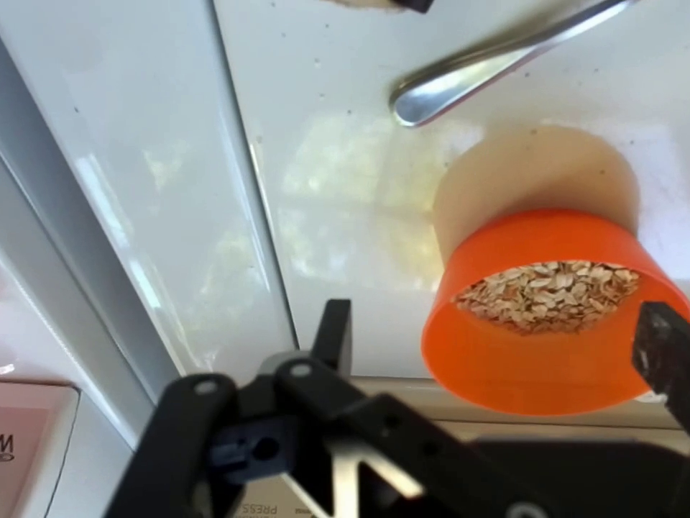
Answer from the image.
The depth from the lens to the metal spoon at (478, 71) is 195 mm.
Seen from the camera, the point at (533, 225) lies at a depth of 223 mm.
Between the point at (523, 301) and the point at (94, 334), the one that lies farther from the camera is the point at (94, 334).
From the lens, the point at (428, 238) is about 260 mm away.
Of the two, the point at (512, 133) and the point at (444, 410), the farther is the point at (444, 410).
